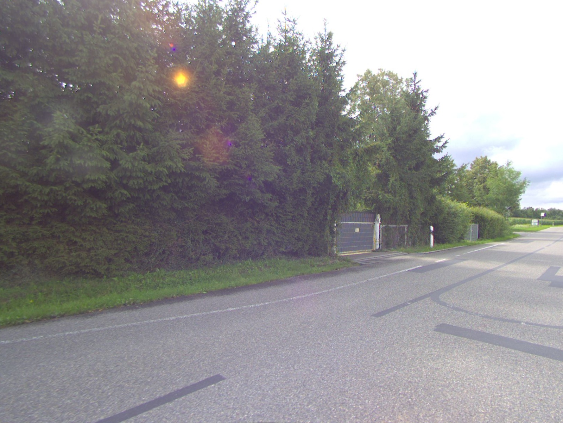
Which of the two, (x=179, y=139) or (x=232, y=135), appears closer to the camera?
(x=179, y=139)

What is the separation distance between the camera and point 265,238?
1152 centimetres

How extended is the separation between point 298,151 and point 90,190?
279 inches

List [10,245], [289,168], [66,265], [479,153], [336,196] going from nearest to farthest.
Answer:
1. [10,245]
2. [66,265]
3. [289,168]
4. [336,196]
5. [479,153]

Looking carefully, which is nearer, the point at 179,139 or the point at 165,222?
the point at 179,139

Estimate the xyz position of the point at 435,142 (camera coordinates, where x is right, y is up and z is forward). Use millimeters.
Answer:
(8908, 3805, 20397)

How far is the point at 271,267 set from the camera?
33.4 ft

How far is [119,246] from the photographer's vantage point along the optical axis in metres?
7.96

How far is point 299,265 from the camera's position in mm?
10526

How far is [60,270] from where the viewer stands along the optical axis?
716cm

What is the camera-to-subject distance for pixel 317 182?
41.0 feet

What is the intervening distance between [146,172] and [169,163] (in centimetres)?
49

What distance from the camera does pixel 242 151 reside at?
347 inches

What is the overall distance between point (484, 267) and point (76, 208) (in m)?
11.1

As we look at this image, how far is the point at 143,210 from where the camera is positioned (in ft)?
26.6

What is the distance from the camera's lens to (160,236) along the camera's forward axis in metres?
8.67

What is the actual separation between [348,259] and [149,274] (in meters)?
7.18

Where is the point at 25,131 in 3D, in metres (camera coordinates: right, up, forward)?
(-4.82, 1.44, 6.39)

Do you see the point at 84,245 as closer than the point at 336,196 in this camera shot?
Yes

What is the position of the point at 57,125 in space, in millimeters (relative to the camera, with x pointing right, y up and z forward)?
(-4040, 1492, 6131)

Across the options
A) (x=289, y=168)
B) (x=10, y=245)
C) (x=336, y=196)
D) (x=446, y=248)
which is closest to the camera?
(x=10, y=245)

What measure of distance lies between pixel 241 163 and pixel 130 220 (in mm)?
3266

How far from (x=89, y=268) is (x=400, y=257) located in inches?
406
